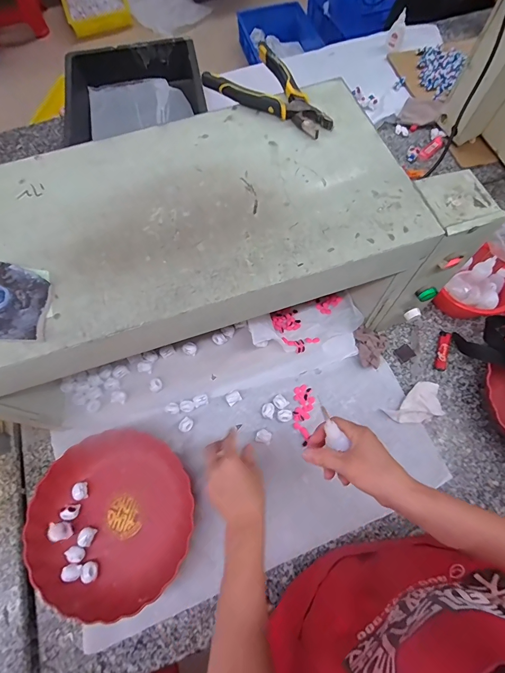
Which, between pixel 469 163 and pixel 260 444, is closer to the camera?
pixel 260 444

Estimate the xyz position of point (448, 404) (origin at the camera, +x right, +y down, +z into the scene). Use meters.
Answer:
(0.344, 0.119, 0.594)

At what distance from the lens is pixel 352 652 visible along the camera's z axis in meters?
0.275

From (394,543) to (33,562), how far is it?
19.79 inches

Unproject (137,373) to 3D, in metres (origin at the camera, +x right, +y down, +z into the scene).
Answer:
(-0.205, 0.067, 0.606)

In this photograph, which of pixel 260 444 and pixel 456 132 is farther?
pixel 456 132

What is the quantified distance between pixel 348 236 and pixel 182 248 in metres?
0.188

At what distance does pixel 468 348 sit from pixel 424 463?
8.40 inches

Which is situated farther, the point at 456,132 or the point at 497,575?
the point at 456,132

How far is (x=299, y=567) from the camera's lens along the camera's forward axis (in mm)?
512

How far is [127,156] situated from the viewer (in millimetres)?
435

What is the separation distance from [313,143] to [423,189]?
0.496 feet

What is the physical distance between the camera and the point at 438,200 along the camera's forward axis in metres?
0.402

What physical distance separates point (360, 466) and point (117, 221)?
39.4 centimetres

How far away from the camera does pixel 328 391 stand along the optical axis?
2.009 ft

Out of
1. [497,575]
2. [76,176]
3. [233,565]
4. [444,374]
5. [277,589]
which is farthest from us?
[444,374]

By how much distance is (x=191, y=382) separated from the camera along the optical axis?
1.999ft

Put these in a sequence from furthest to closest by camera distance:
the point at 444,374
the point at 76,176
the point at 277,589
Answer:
the point at 444,374 > the point at 277,589 > the point at 76,176

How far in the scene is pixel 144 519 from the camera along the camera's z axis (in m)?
0.541

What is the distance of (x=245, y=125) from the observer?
459 millimetres

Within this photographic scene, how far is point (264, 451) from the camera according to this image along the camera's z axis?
572 millimetres

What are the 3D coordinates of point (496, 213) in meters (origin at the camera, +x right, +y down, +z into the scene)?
(0.284, -0.144, 0.395)

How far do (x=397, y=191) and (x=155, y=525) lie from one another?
23.15 inches
